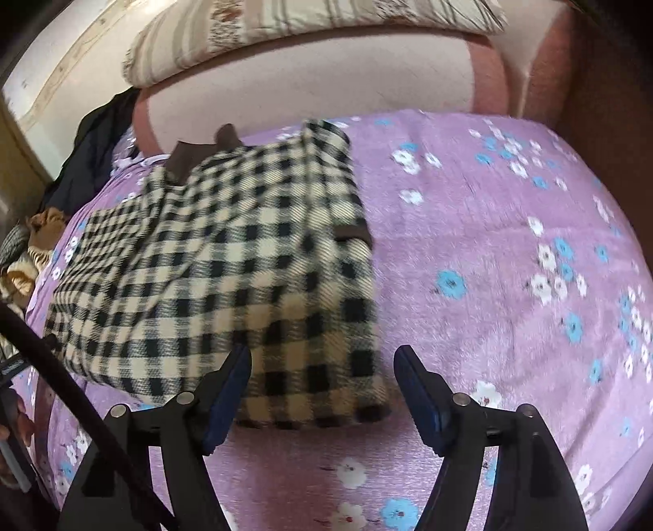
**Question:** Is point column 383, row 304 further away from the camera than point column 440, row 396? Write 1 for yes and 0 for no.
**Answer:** 1

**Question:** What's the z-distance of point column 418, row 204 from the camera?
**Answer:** approx. 0.208 meters

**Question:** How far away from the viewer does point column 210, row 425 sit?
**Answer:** approx. 0.063 meters

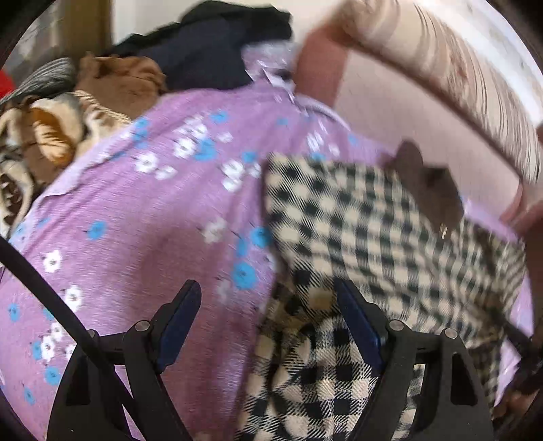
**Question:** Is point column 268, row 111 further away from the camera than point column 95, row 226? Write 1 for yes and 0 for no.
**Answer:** 1

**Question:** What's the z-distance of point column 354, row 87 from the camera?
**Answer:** approx. 0.314 meters

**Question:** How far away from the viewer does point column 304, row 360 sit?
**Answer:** approx. 0.115 meters

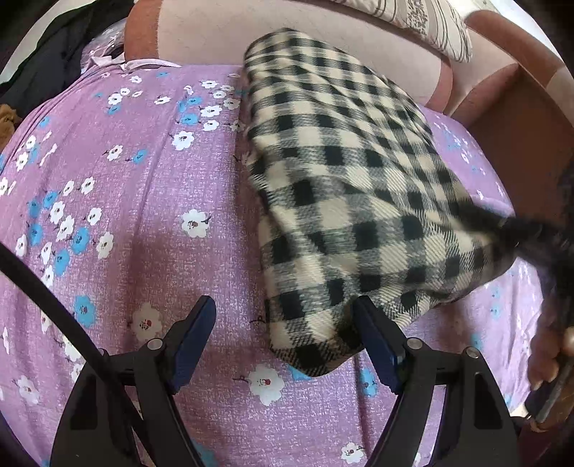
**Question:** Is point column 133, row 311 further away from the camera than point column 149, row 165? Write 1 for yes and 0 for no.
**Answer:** 0

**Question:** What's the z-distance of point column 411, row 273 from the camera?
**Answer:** approx. 0.106 meters

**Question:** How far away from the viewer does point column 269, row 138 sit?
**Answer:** approx. 0.130 meters

